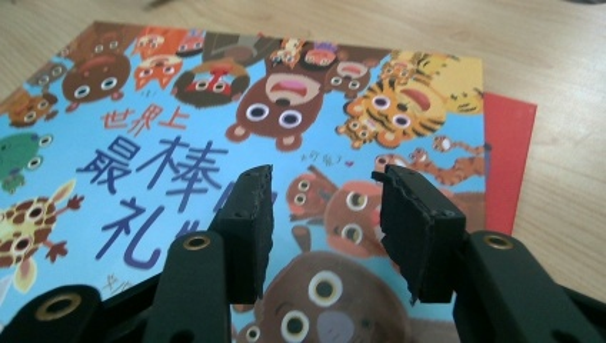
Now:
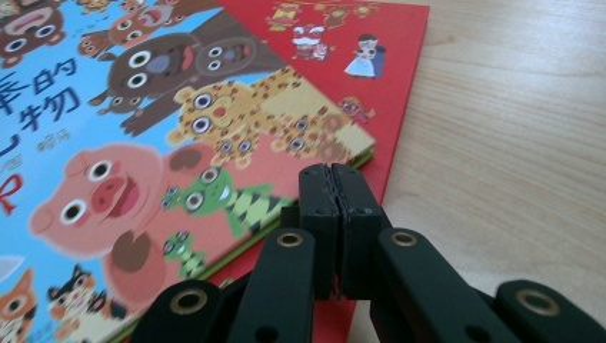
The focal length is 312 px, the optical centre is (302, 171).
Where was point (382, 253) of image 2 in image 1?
on the gripper
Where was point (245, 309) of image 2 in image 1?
on the gripper
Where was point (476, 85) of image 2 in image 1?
[585, 199]
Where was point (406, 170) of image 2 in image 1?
hidden
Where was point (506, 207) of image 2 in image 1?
out of view
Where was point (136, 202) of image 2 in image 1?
hidden
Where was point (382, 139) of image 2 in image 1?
hidden
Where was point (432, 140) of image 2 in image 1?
[537, 255]
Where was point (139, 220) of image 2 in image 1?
hidden
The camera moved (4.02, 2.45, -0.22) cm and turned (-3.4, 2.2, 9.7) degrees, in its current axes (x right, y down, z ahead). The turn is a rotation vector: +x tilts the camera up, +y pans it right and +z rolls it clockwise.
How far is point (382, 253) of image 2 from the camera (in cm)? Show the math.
Same point in image 1: it moves with the camera, so can't triangulate
Depth by eye: about 6.6 cm
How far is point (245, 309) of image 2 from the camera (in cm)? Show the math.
Same point in image 1: it moves with the camera, so can't triangulate
Depth by eye: about 4.9 cm
